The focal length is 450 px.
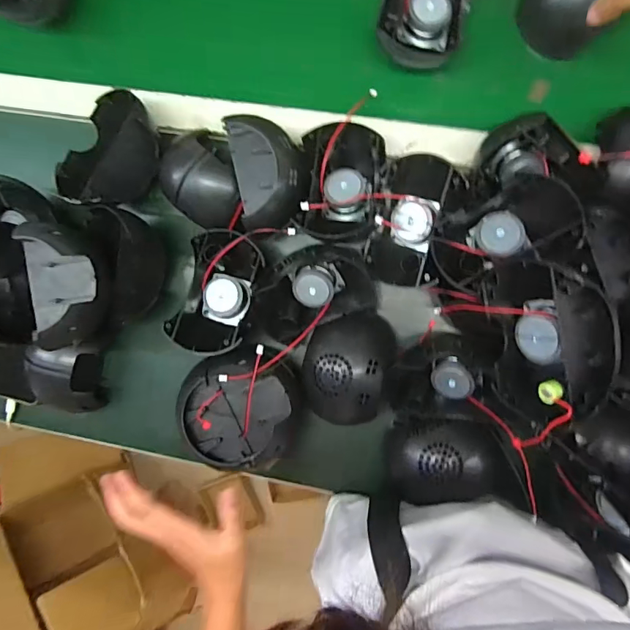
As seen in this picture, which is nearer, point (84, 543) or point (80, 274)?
point (80, 274)

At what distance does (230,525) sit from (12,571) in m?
0.731

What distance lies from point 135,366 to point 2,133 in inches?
20.60

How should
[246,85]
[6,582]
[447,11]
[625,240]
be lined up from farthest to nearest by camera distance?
[6,582], [246,85], [447,11], [625,240]

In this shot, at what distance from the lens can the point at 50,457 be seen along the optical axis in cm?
102.1

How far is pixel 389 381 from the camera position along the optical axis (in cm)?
48.5

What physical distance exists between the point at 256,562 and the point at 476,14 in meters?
1.341

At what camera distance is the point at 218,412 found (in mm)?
486

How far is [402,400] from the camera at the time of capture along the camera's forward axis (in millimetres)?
489

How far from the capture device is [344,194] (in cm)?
47.3

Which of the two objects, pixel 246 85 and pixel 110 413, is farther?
pixel 246 85

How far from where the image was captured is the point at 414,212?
464mm

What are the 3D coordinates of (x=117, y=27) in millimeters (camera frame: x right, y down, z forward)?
(-264, -386, 607)

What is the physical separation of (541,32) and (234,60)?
0.434m

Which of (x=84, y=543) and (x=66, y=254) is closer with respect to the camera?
(x=66, y=254)

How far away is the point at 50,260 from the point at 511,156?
0.471m

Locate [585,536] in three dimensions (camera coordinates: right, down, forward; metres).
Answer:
(0.265, 0.217, 0.440)

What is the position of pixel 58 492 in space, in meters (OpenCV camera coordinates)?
(-0.566, 0.392, 1.051)

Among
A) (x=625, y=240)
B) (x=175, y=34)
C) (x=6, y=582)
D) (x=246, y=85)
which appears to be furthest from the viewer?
(x=6, y=582)

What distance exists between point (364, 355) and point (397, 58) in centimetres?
31.0

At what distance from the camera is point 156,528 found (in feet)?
1.310

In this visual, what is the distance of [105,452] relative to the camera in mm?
1135

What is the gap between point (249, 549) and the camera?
129.4 centimetres
